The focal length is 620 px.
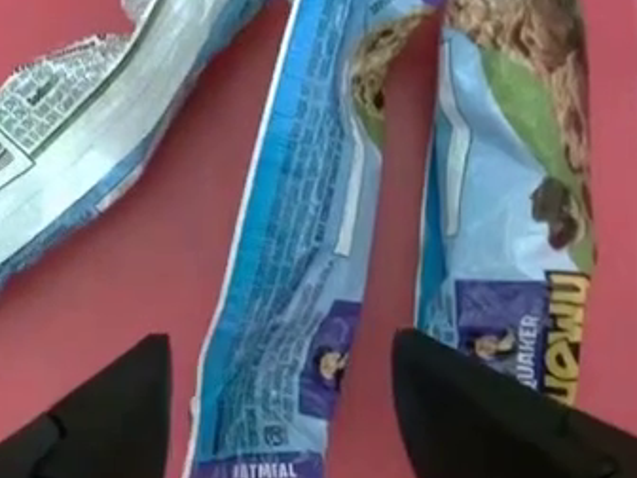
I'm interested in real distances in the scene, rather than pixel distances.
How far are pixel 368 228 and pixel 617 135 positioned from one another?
71mm

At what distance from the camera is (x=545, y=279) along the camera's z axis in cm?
12.5

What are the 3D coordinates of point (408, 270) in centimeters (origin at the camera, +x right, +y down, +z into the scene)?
(2.1, 0.8, 15.5)

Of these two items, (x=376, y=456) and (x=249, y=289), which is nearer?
(x=249, y=289)

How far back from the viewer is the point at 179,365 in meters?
0.150

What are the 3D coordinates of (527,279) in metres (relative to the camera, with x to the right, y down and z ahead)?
(0.039, 0.008, 0.125)

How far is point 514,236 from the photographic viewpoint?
0.126 m

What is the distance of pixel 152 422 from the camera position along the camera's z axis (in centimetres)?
8.3

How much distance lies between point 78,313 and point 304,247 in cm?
6.4

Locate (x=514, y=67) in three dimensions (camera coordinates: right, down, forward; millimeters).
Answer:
(38, -34, 130)

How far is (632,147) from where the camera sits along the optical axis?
16.4cm

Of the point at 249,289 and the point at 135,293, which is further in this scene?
the point at 135,293

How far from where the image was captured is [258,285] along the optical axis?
0.121 meters

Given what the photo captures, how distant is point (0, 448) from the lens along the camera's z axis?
6.1 centimetres

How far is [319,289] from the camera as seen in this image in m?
0.130

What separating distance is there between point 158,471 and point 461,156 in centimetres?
8.7

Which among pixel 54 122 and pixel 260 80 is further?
pixel 260 80

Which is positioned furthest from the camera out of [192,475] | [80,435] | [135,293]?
[135,293]

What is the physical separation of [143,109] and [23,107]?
0.027 meters

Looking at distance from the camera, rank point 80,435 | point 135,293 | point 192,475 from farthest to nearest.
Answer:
point 135,293 → point 192,475 → point 80,435

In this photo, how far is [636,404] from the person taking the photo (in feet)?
0.516

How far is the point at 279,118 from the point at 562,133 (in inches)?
2.19

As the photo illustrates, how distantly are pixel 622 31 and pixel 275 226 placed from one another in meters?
0.107
